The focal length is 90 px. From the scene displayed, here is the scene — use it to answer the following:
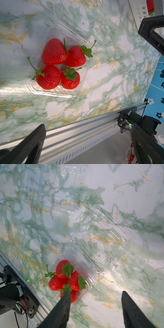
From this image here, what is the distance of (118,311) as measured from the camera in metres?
0.184

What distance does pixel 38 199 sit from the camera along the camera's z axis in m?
0.270

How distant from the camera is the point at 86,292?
0.217 m

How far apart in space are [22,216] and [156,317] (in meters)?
0.412

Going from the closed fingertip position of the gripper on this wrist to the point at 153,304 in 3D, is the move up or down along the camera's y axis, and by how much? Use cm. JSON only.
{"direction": "down", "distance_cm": 5.0}

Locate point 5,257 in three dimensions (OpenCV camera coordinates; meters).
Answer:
(-0.288, 0.042, 0.394)

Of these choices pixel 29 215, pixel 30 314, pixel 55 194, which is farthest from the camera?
pixel 30 314

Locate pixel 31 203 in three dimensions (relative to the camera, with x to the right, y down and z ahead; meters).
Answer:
(-0.143, -0.116, 0.285)

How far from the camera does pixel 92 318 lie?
0.216 m

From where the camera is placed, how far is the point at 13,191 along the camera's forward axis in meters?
0.327

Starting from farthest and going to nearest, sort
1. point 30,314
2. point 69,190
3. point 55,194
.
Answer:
point 30,314, point 55,194, point 69,190

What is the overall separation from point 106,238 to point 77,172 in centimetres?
15.2

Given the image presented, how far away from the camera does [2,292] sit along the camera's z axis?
324mm

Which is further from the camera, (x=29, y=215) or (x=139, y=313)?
(x=29, y=215)

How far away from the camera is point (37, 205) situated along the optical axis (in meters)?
0.274

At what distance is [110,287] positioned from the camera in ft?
0.618

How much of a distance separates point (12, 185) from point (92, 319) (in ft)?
1.447

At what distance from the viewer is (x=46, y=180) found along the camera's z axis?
9.83 inches

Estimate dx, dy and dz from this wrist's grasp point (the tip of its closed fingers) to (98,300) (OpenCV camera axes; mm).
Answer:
(25, 64, 109)

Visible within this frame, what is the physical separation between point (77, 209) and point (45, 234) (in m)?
0.118

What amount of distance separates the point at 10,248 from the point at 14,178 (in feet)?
0.717

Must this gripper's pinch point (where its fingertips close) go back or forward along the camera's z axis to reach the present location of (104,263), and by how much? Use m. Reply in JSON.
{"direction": "forward", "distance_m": 0.095}

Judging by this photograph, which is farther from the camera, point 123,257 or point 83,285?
point 83,285

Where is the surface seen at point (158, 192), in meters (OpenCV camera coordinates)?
(0.125, -0.082, 0.134)

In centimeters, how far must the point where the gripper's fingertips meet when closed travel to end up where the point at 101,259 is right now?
10.4

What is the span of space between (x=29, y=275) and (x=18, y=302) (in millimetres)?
108

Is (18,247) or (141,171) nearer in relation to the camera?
(141,171)
